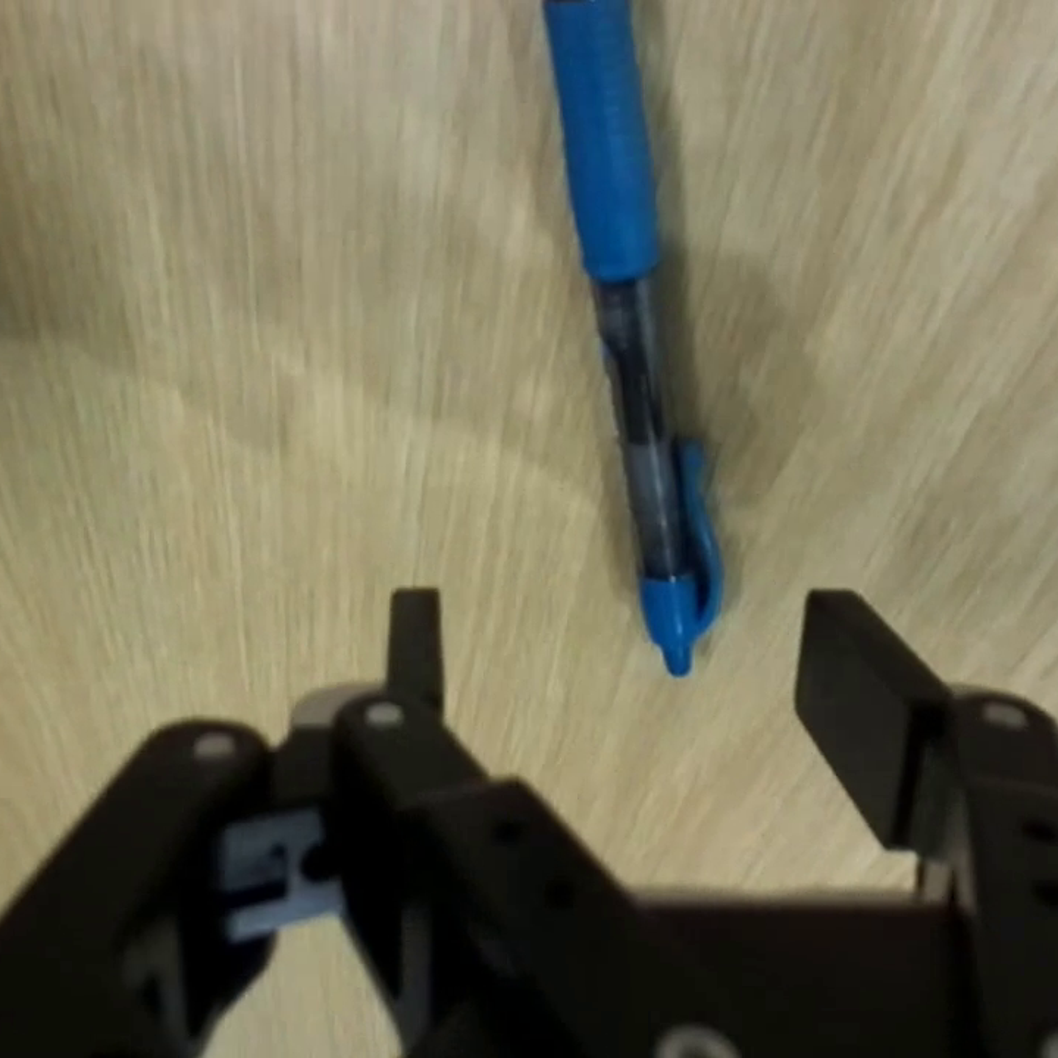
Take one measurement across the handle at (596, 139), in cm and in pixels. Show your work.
True span: about 1.1 cm
Edges: (565, 144), (646, 132)
Apparent span = sqrt((646 - 565)^2 + (144 - 132)^2) = 82 px
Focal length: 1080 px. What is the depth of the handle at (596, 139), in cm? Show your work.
Distance from the camera = focal length * true span / apparent span = 1080 * 1.1 / 82 = 14.5 cm
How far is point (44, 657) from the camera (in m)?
0.317
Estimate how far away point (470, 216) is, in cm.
17.1
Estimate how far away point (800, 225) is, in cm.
15.3
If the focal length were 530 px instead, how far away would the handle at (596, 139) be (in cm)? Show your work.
Distance from the camera = focal length * true span / apparent span = 530 * 1.1 / 82 = 7.1 cm
